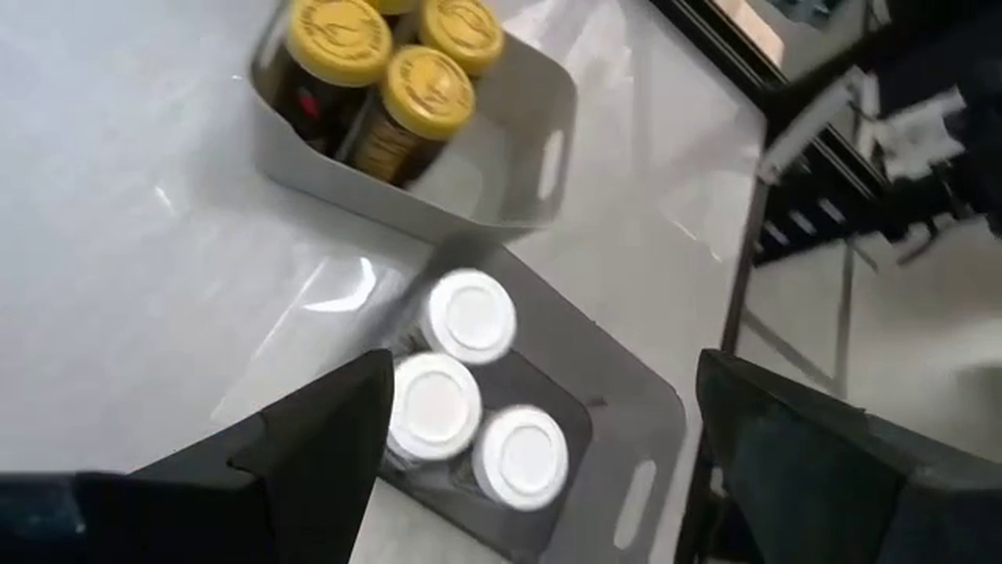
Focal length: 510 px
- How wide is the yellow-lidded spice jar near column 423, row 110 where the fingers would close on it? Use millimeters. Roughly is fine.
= 41
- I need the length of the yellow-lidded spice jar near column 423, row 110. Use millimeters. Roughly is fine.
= 84
